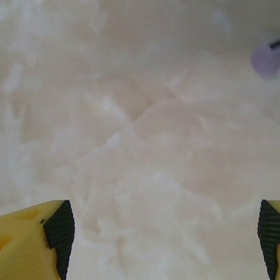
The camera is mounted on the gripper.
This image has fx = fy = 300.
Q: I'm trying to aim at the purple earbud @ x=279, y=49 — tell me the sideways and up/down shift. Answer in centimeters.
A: 6.2cm right, 2.8cm up.
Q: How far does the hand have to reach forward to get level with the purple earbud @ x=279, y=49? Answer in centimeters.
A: Roughly 8.8cm.
